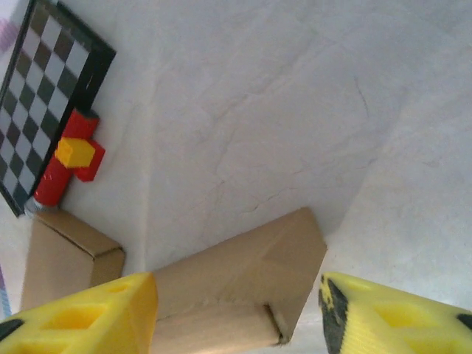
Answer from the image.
Under 0.3 m from my fingertips to the cardboard seen at (72, 258)? no
